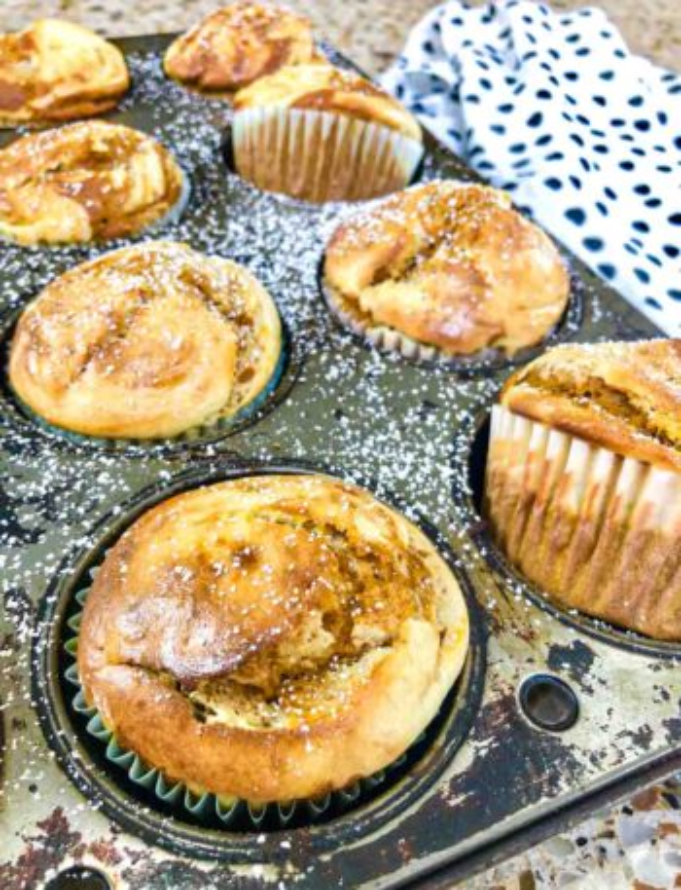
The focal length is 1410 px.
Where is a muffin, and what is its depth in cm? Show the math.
Pixel: (269, 635)
Edge pixels: (78, 655), (467, 620)
Apparent span = √((467 − 78)² + (655 − 620)²) = 391 px
True span ≈ 7.0 cm
Depth = focal length × true span / apparent span = 1410 × 7.0 / 391 = 25.2 cm
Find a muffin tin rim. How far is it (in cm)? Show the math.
Pixel: (191, 832)
Edge pixels: (35, 649), (475, 715)
Apparent span = √((475 − 35)² + (715 − 649)²) = 445 px
True span ≈ 8.1 cm
Depth = focal length × true span / apparent span = 1410 × 8.1 / 445 = 25.7 cm
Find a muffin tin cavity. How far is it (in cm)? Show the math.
Pixel: (181, 803)
Edge pixels: (34, 678), (442, 768)
Apparent span = √((442 − 34)² + (768 − 678)²) = 418 px
True span ≈ 7.5 cm
Depth = focal length × true span / apparent span = 1410 × 7.5 / 418 = 25.3 cm
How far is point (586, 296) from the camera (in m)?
0.352
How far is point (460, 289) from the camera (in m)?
0.329
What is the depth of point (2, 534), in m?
0.283
